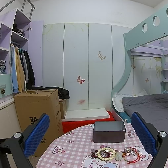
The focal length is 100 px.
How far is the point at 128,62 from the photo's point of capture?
155.1cm

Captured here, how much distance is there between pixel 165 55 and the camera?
1521 mm

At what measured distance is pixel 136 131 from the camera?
0.090 meters

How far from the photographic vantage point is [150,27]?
804mm

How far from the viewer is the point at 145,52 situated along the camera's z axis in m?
1.538

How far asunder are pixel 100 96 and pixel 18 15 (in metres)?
1.828

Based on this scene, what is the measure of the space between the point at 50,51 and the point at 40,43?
0.718 feet

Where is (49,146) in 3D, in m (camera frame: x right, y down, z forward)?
(-0.155, 0.274, 0.373)

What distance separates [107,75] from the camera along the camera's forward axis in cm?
159.3

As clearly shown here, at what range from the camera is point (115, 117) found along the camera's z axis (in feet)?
4.677

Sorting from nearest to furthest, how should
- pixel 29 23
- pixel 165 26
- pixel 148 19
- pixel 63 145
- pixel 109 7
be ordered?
pixel 63 145
pixel 165 26
pixel 148 19
pixel 29 23
pixel 109 7

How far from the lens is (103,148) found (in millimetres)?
335

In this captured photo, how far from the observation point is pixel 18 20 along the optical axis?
1.151 m

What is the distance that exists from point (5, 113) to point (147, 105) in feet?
5.467

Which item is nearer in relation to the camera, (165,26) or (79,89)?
(165,26)

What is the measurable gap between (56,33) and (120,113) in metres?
1.553

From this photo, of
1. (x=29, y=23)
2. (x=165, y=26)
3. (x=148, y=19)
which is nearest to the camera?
(x=165, y=26)

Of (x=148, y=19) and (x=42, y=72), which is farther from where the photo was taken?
(x=42, y=72)

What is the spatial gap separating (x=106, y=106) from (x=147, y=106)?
69.4 centimetres

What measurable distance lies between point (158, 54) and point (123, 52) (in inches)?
31.06

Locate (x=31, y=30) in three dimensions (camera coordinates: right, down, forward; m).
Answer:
(-0.869, -0.877, 1.362)

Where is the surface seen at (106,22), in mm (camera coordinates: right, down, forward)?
(361, -1063, 1505)

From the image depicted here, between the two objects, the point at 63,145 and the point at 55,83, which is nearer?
the point at 63,145
